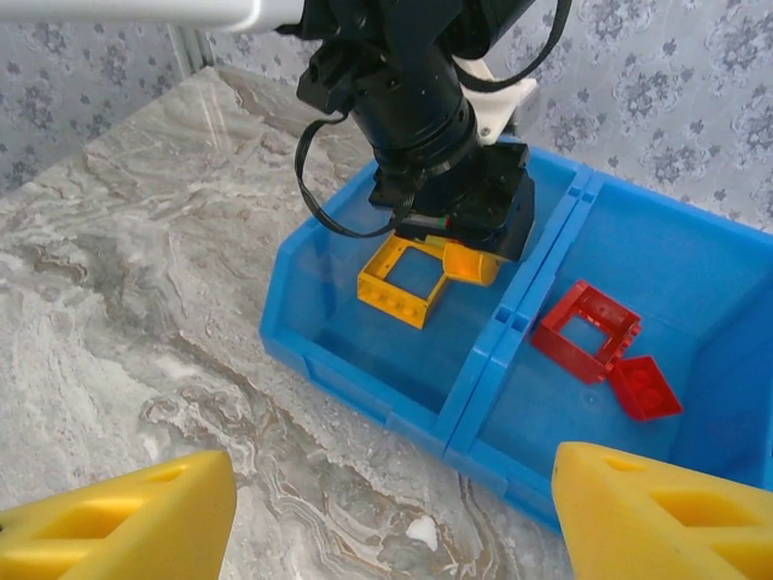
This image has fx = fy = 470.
In this image, the farther of the bin at (364, 387) and the curved brick at (474, 261) from the gripper's fingertips is the curved brick.
Looking at the gripper, you'd find the red brick at (643, 387) off to the right in this shot.
Along the image's vertical axis, the red brick at (643, 387) is displaced from the curved brick at (474, 261) in this direction: down.
